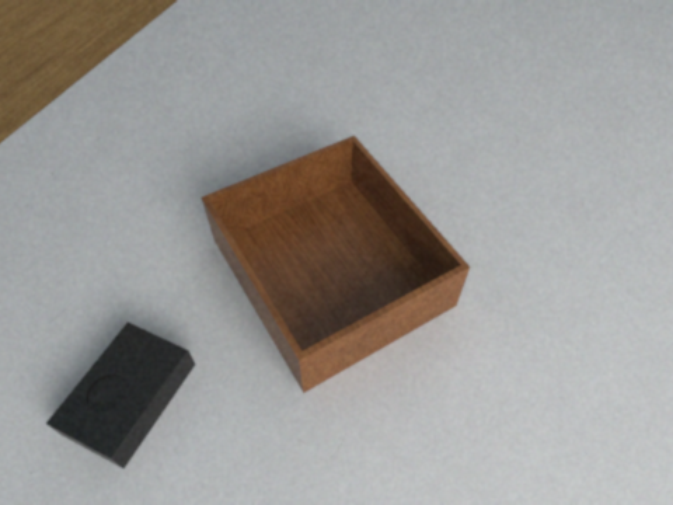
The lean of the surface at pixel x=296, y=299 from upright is 90 deg.
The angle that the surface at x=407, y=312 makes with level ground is 90 deg.
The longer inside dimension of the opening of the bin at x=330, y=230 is 185 mm.
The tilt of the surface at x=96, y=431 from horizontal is 0 deg.
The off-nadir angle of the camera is 35 deg.
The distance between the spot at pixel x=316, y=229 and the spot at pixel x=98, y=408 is 264 mm.
